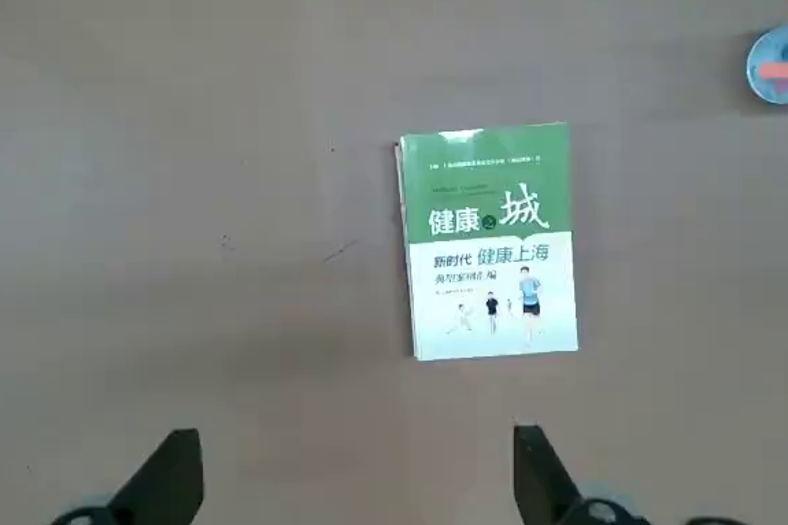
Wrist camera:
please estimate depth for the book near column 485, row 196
554 millimetres
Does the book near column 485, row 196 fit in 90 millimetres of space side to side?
no
